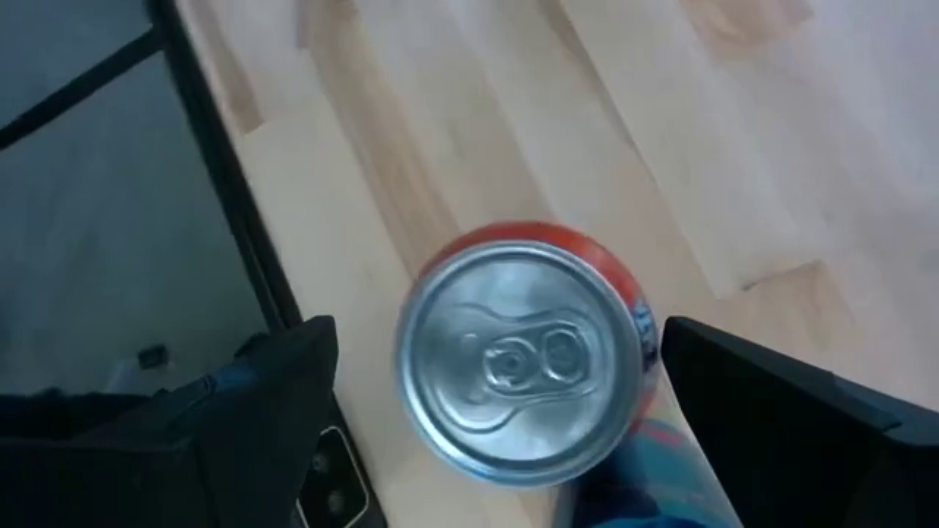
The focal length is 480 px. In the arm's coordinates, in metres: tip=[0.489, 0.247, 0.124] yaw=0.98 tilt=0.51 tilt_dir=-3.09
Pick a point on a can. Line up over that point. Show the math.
Can: pixel (525, 360)
Going straight down, the gripper lands at: (513, 342)
Offset right in the image ≈ 0.004 m
Offset up in the image ≈ -0.004 m
Image right, in the arm's axes = (cos(yaw), sin(yaw)) = (cos(0.98), sin(0.98)) = (0.557, 0.830)
Image up, in the arm's axes = (-sin(yaw), cos(yaw)) = (-0.830, 0.557)
Move = offset right * image right + offset up * image up = 0.004 * (0.557, 0.830) + (-0.004) * (-0.830, 0.557) = (0.006, 0.001) m
New position = tip + move = (0.489, 0.247) + (0.006, 0.001) = (0.495, 0.248) m
Length of the move = sqrt(0.006^2 + 0.001^2) = 0.006 m
Lined up before the move (within 0.02 m)? 0.006 < 0.02, so yes
